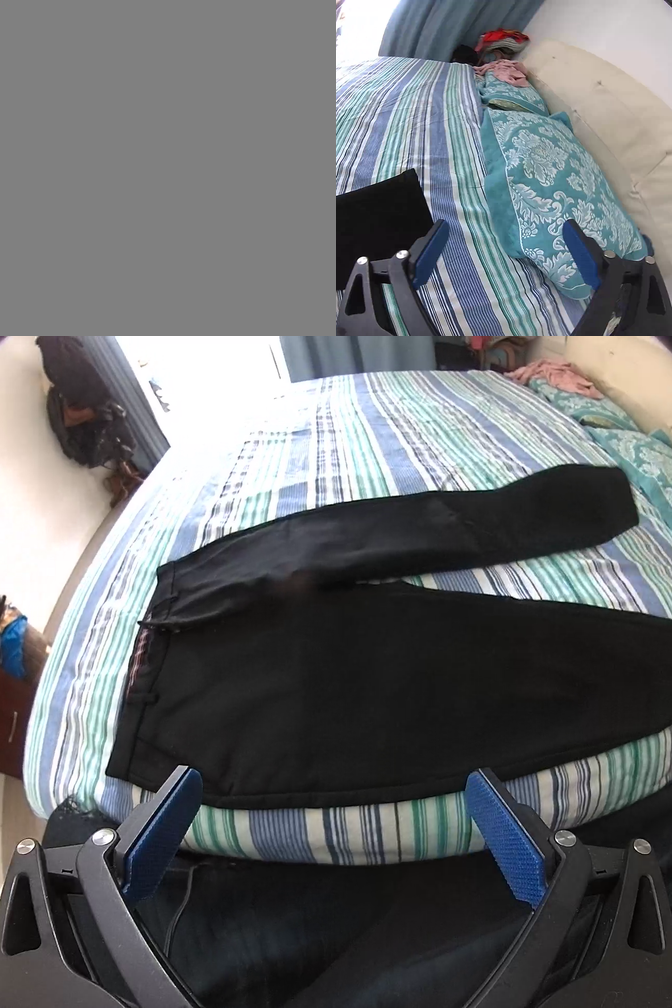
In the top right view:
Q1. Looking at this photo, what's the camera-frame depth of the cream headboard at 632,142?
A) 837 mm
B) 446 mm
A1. B)

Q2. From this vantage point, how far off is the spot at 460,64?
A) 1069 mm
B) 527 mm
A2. A)

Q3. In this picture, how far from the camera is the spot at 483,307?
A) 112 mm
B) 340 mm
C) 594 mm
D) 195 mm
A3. D)

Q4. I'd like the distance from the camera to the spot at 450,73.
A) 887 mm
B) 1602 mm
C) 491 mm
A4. A)

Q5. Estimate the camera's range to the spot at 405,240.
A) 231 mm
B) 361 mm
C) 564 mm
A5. A)

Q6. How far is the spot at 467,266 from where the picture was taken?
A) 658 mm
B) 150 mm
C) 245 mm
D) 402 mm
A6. C)

